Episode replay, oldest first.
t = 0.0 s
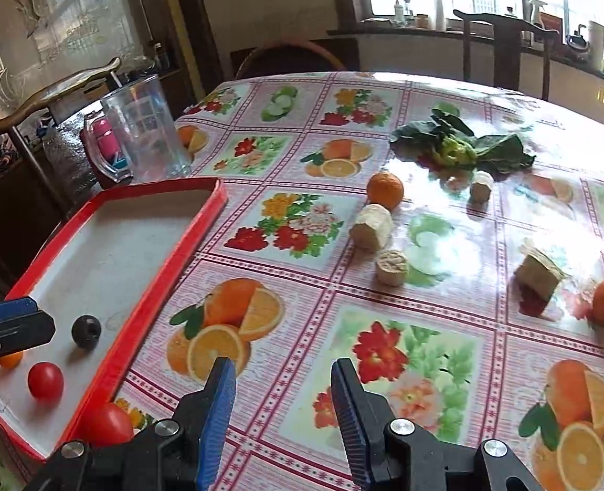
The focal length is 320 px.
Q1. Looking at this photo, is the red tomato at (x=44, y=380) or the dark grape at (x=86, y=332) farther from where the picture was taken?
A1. dark grape

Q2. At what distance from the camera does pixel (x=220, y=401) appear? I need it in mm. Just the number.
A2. 87

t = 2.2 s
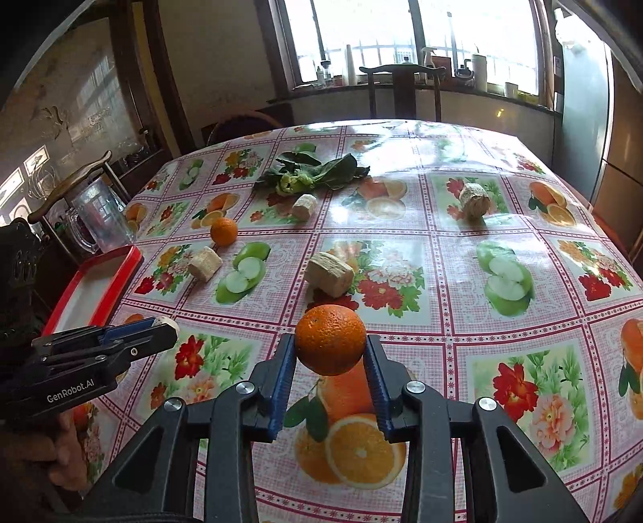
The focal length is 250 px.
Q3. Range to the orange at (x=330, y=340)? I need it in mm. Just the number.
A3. 103

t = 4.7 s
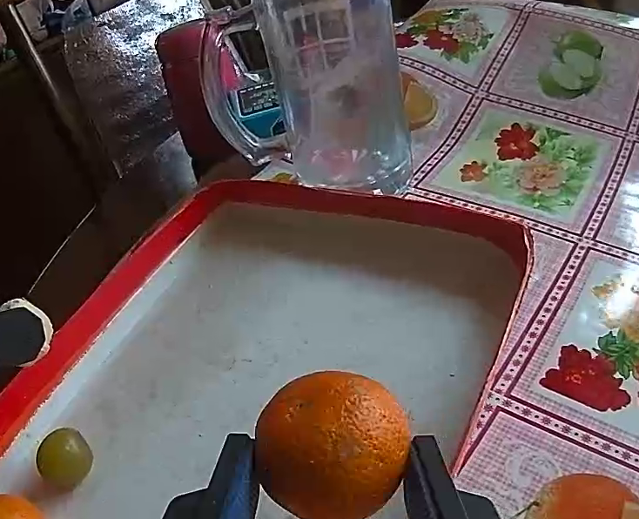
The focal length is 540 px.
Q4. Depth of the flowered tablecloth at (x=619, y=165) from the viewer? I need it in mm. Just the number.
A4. 320

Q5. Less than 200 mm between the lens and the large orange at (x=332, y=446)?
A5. yes

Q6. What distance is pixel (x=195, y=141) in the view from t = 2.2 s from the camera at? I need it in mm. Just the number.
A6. 1519

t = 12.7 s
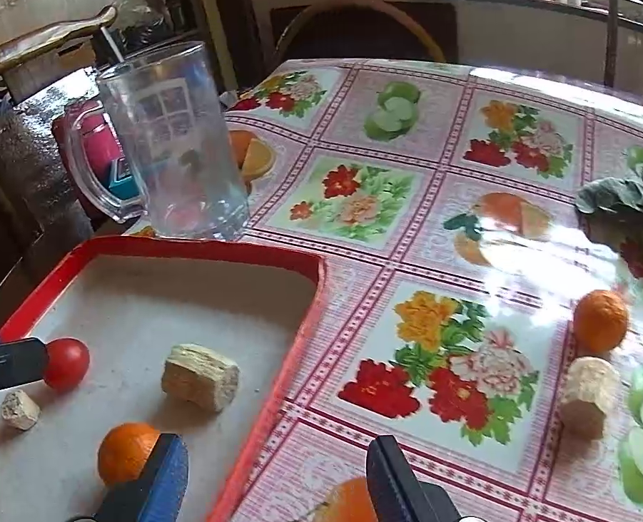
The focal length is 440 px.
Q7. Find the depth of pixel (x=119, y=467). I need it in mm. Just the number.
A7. 157

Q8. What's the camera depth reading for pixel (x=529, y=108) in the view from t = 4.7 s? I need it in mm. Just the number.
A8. 377

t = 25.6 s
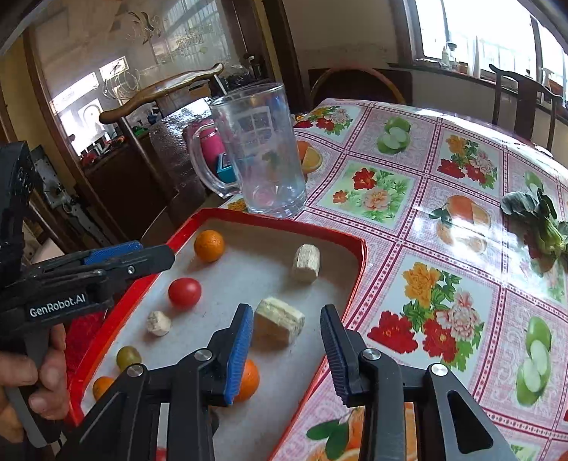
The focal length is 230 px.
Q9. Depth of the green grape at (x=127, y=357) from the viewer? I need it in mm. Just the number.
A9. 155

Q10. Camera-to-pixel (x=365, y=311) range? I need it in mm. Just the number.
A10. 173

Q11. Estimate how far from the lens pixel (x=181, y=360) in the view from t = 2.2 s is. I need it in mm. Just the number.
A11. 176

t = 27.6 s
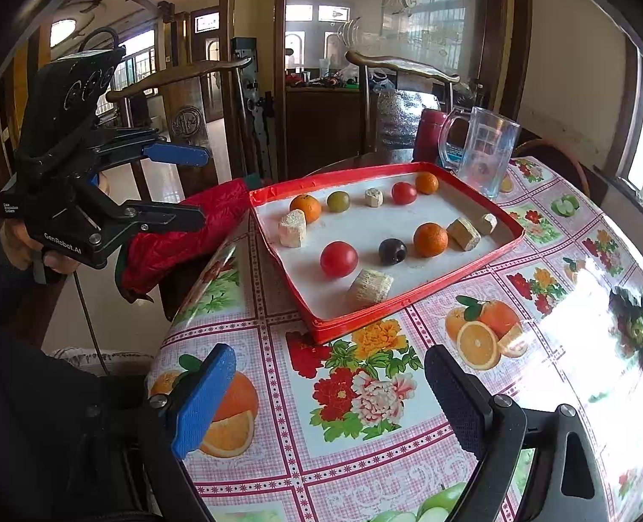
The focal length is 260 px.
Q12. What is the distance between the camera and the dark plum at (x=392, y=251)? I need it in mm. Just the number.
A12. 236

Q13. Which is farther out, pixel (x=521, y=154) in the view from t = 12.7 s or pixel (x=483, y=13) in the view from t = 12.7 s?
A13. pixel (x=483, y=13) in the view from t = 12.7 s

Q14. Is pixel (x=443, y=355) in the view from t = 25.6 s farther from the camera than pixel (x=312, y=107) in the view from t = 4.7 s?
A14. no

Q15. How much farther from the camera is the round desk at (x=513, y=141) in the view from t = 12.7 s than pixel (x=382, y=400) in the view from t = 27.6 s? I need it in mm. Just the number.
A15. 203

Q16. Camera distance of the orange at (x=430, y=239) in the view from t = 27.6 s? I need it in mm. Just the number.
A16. 240

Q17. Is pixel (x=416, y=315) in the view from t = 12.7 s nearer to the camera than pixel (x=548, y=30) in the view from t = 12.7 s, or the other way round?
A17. pixel (x=416, y=315) in the view from t = 12.7 s

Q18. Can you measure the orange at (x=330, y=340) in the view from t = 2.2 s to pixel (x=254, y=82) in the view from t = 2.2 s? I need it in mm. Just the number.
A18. 1813

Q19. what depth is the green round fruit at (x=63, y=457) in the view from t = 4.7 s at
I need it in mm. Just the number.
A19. 206

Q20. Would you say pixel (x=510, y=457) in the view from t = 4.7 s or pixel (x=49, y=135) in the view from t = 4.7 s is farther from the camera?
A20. pixel (x=49, y=135) in the view from t = 4.7 s

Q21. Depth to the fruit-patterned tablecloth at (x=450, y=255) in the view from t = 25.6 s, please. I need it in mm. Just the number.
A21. 187

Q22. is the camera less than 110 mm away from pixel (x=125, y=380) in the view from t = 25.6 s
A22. yes

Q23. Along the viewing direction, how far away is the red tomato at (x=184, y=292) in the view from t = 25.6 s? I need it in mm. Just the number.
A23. 195

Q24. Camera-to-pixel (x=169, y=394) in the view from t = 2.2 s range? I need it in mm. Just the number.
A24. 152

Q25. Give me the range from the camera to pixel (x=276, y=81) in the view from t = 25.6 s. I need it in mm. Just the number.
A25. 1325

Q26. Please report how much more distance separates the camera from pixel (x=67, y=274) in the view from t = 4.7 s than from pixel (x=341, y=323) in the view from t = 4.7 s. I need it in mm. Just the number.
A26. 153

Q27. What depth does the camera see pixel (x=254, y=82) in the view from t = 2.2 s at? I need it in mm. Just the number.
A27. 1223

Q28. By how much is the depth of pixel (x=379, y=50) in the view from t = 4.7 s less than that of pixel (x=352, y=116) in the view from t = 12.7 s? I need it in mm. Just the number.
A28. 125

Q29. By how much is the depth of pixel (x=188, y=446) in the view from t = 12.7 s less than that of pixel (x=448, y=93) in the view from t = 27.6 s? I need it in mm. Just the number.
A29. 539

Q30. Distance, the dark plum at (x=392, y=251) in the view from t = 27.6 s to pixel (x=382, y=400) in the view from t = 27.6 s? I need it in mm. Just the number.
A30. 133

